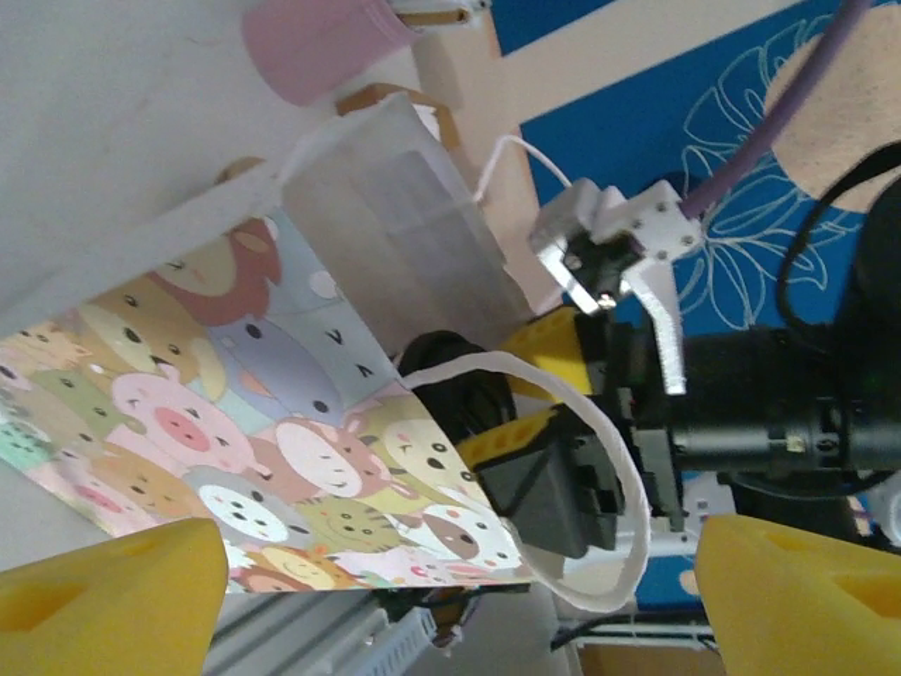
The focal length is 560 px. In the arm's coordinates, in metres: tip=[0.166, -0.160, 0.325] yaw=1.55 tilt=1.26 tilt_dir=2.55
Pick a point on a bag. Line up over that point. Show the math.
Bag: pixel (283, 424)
Where the gripper would land: left of the picture
Error right in the picture ~ 0.050 m
Error up in the picture ~ 0.054 m
Picture right, in the arm's axes = (cos(yaw), sin(yaw)) = (cos(1.55), sin(1.55)) = (0.021, 1.000)
Picture up, in the arm's axes = (-sin(yaw), cos(yaw)) = (-1.000, 0.021)
Move = error right * picture right + error up * picture up = 0.050 * (0.021, 1.000) + 0.054 * (-1.000, 0.021) = (-0.053, 0.051) m
Goal = tip + move = (0.166, -0.160) + (-0.053, 0.051) = (0.113, -0.109) m
Distance to move = sqrt((-0.053)**2 + 0.051**2) = 0.074 m
Already lined up (within 0.02 m)? 0.074 >= 0.02, so no
